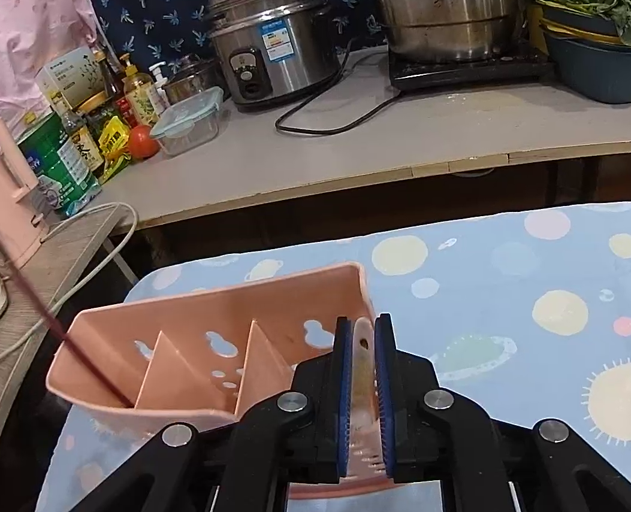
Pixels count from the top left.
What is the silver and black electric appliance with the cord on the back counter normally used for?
Cooking rice

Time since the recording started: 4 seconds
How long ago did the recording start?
4 seconds ago

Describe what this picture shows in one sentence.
A black two-fingered gripper holds a small light-colored object at a pink divided container on a blue patterned tablecloth, with a cooker, pots and bottles on a counter behind.

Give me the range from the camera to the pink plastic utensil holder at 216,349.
20.6cm

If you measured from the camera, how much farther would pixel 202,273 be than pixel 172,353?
24.2cm

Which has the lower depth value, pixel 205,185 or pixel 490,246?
pixel 490,246

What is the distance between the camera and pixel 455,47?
48.8cm

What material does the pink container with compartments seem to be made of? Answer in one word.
Plastic

